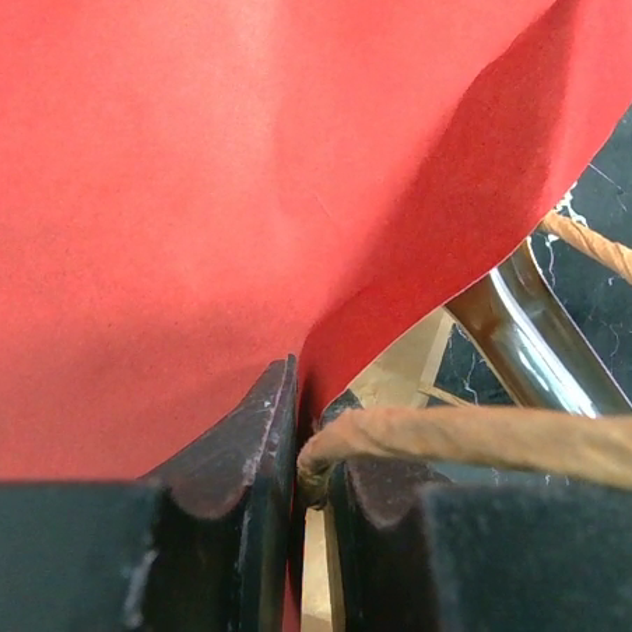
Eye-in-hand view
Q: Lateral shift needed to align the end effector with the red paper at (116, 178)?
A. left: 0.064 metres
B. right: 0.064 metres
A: A.
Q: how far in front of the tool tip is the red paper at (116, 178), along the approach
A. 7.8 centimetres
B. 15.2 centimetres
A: A.
